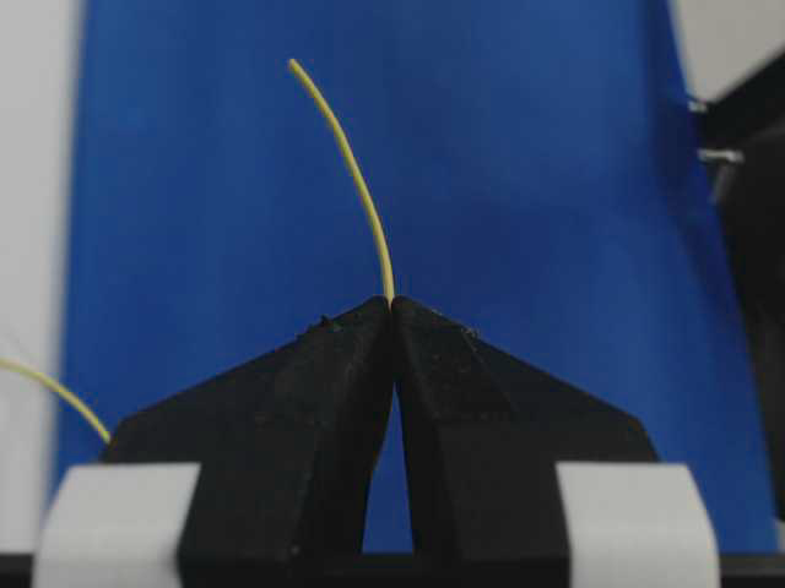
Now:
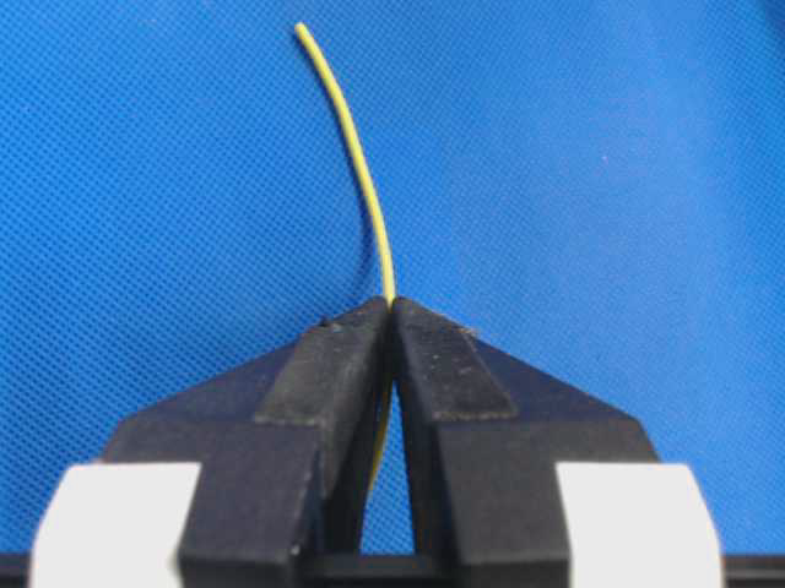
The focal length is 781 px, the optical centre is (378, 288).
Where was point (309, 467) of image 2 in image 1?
on the gripper
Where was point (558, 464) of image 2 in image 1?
on the gripper
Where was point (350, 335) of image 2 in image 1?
on the gripper
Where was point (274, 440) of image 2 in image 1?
on the gripper
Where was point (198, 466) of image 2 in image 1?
on the gripper
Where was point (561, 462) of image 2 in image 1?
on the gripper
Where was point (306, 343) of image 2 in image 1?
on the gripper
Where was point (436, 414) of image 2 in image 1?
on the gripper
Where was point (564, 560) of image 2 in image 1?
on the gripper
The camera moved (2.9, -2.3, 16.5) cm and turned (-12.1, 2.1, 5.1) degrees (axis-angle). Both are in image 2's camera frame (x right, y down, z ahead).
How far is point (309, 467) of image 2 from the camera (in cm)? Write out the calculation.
Match in image 1: it moves with the camera, so can't triangulate
Depth by eye ≈ 7.0 cm
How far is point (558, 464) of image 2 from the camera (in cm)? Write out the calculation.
Match in image 1: it moves with the camera, so can't triangulate
Depth by eye ≈ 7.0 cm
